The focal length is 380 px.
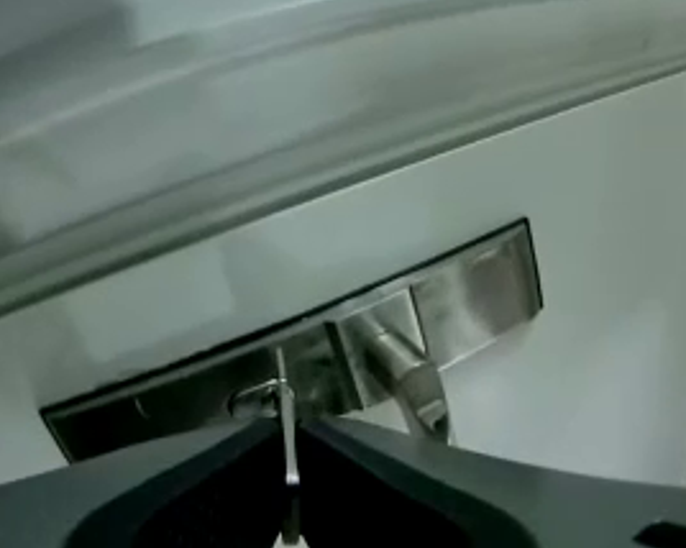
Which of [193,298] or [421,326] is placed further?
[421,326]

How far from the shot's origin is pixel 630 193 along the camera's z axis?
0.292 meters

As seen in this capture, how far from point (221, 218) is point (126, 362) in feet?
0.315

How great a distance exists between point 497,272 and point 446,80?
0.416 feet

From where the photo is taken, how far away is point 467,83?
0.235 metres

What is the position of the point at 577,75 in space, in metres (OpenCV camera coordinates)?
(0.188, -0.148, 0.262)

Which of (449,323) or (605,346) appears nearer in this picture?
(449,323)

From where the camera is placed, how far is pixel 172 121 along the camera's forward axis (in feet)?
0.605

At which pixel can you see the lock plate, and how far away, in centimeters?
(479, 293), 24.3 centimeters

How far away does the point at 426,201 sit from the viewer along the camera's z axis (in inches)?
9.03

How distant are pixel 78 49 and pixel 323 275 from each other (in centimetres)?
19.5

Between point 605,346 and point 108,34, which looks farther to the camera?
point 605,346

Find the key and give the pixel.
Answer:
(290, 467)

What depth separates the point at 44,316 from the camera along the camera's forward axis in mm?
174

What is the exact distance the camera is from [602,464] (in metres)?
0.353

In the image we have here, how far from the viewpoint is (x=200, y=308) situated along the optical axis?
19.8 centimetres

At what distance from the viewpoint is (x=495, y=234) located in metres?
0.245

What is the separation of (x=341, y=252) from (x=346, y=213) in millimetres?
22

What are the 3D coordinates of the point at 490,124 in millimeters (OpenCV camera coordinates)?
(99, -96, 240)
